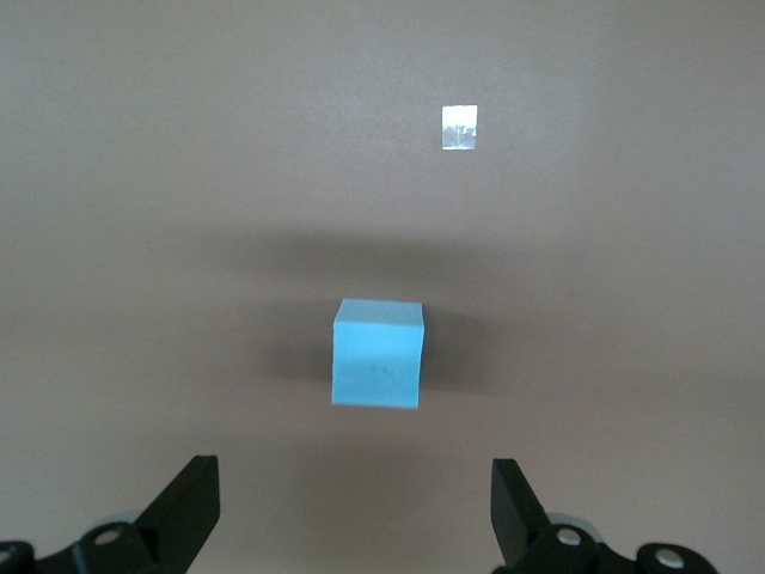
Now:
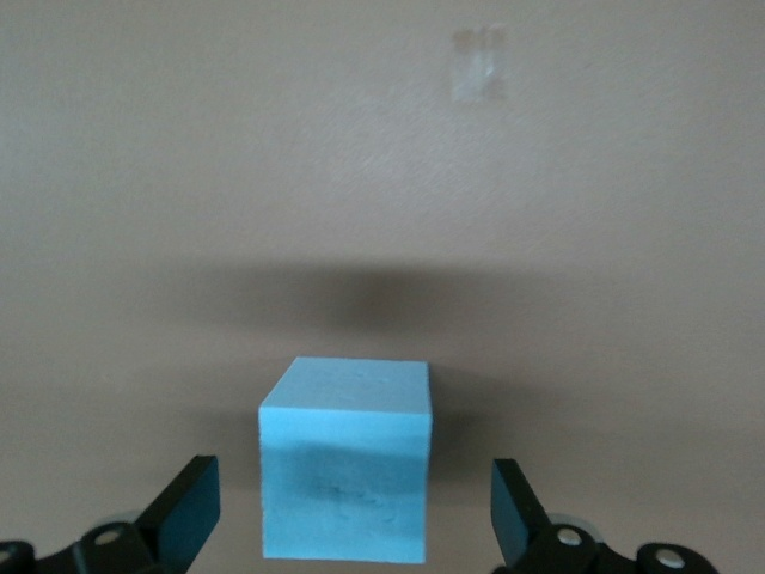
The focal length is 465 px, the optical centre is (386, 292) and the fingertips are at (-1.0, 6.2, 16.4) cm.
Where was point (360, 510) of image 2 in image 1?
[385, 377]
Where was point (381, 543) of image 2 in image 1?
[395, 396]
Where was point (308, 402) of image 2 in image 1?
[356, 315]
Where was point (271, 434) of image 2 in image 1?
[339, 335]
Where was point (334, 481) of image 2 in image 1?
[372, 362]
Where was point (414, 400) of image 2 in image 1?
[414, 320]
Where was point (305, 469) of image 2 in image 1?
[356, 354]
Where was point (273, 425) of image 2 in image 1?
[341, 330]
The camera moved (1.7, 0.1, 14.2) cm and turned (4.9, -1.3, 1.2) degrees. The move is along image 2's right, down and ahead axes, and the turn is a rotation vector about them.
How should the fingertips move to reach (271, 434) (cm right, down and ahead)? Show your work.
Match in image 1: (339, 335)
Lens distortion: small
With the camera's turn undone = (339, 335) rotated by (-4.9, 1.3, -1.2) degrees = (350, 376)
Parallax in x = 350 - 271 = 79 px
Pixels from centre = 350 - 386 = -36 px
Depth = (focal length * move right - pixels from centre * move ahead) / parallax = (465 * 1.7 - (-36) * 14.2) / 79 = (790.5 - (-511.2)) / 79 = 1301.7 / 79 = 16.5 cm
Right of the camera = (x - centre x) * depth / focal length = (271 - 386) * 16.5 / 465 = -4.1 cm
Down from the camera = (y - centre y) * depth / focal length = (434 - 292) * 16.5 / 465 = 5.0 cm
From the fingertips = (right, down, depth) - fingertips = (-4.1, 5.0, 16.5) - (-1.0, 6.2, 16.4) = (-3.1, -1.2, 0.1) cm
Between the fingers? maybe
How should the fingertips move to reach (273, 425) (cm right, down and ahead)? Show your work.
Match in image 1: (341, 330)
Lens distortion: small
With the camera's turn undone = (341, 330) rotated by (-4.9, 1.3, -1.2) degrees = (352, 371)
Parallax in x = 352 - 273 = 79 px
Pixels from centre = 352 - 386 = -34 px
Depth = (focal length * move right - pixels from centre * move ahead) / parallax = (465 * 1.7 - (-34) * 14.2) / 79 = (790.5 - (-482.8)) / 79 = 1273.3 / 79 = 16.1 cm
Right of the camera = (x - centre x) * depth / focal length = (273 - 386) * 16.1 / 465 = -3.9 cm
Down from the camera = (y - centre y) * depth / focal length = (425 - 292) * 16.1 / 465 = 4.6 cm
From the fingertips = (right, down, depth) - fingertips = (-3.9, 4.6, 16.1) - (-1.0, 6.2, 16.4) = (-2.9, -1.6, -0.3) cm
Between the fingers? maybe
